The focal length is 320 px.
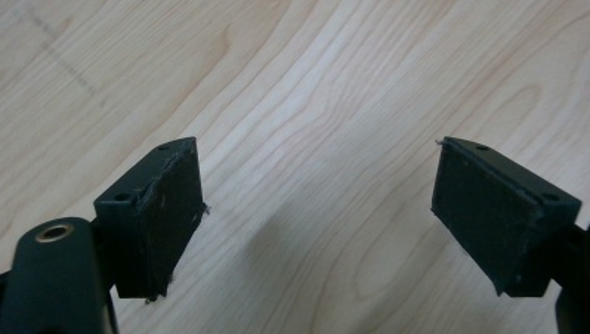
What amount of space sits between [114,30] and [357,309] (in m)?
0.20

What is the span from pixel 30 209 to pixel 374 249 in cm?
15.5

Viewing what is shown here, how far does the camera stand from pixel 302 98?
145 mm

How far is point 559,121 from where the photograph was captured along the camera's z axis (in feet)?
0.40

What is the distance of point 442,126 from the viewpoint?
0.420ft

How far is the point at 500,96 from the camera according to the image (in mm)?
128

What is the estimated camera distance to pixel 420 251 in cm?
11.2

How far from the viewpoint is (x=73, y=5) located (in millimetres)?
202

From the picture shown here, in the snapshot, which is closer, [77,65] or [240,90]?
[240,90]

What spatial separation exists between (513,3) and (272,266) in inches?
6.20

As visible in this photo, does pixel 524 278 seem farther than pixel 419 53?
No

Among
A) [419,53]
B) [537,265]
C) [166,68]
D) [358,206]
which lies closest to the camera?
[537,265]

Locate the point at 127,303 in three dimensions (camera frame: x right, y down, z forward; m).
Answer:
(-0.064, 0.052, 0.123)

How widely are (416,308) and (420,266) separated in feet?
0.04

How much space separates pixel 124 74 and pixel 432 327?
18.1 centimetres

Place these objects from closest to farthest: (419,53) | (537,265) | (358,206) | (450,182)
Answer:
(537,265), (450,182), (358,206), (419,53)

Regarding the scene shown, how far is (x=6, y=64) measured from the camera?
0.624ft

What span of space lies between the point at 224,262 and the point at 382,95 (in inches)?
3.73

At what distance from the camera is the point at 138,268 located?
0.230ft

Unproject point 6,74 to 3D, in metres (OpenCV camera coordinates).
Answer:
(-0.169, -0.054, 0.187)

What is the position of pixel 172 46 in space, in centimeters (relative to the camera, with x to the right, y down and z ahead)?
(-6.6, -6.5, 17.2)

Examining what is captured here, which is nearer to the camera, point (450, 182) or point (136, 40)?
point (450, 182)

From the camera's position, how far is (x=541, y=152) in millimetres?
117
